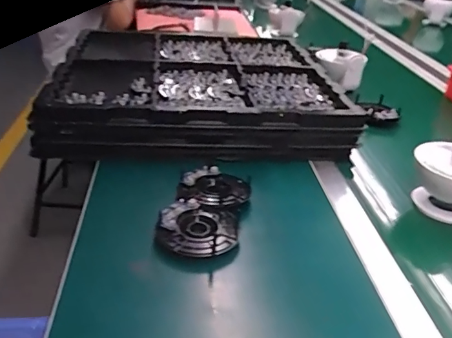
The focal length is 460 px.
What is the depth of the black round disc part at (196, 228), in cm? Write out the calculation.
Endpoints: (155, 227), (238, 227)
Actual size ≈ 10.3 cm
Size in the image = 238 − 155 = 83 px
Depth = focal length × actual size ÷ size in the image = 460 × 10.3 ÷ 83 = 57.1 cm
